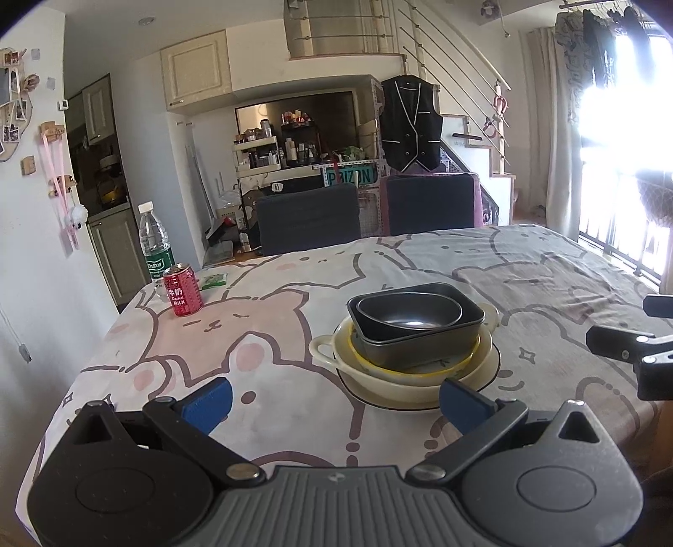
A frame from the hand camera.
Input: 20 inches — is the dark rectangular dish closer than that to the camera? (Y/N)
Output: Y.
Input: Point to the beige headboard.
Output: I can't spot any beige headboard.
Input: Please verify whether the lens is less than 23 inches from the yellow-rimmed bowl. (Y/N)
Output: Y.
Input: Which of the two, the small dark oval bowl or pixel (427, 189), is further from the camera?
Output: Pixel (427, 189).
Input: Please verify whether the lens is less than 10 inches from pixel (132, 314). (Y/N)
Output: N.
